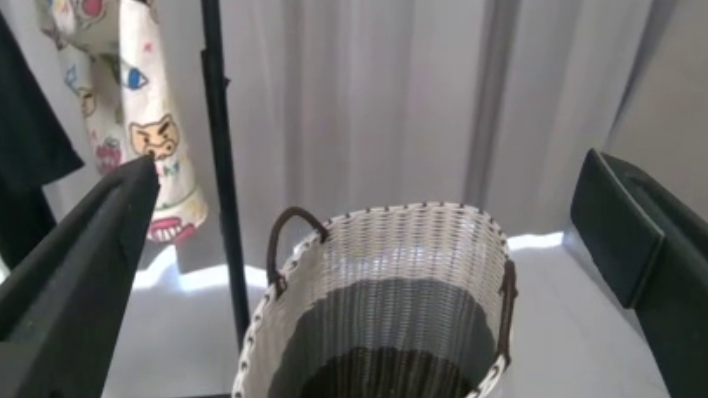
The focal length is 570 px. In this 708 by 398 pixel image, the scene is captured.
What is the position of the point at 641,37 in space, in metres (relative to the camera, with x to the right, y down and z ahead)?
(0.633, -0.358, 1.246)

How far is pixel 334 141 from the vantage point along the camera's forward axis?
121.7cm

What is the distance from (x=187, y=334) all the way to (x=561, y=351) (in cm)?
83.3

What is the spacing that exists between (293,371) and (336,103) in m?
0.545

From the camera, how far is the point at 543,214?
4.984 ft

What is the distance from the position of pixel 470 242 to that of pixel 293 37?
1.653 ft

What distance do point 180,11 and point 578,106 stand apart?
898 mm

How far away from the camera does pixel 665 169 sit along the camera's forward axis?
1257 mm

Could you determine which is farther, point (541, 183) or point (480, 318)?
point (541, 183)

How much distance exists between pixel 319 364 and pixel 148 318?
482 millimetres

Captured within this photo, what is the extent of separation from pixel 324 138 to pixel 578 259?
0.777 metres

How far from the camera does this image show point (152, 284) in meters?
1.333

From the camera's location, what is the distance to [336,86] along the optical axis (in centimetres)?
113.0

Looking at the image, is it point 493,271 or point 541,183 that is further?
point 541,183

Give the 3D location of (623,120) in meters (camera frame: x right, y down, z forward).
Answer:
(0.650, -0.190, 1.371)

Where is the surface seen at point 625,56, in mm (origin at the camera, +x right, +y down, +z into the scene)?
(602, -318, 1256)

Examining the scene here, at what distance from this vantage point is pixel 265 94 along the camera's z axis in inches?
44.69

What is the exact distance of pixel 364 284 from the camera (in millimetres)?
986

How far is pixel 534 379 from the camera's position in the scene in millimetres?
1209

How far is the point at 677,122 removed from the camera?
1.223 meters

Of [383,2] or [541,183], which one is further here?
[541,183]
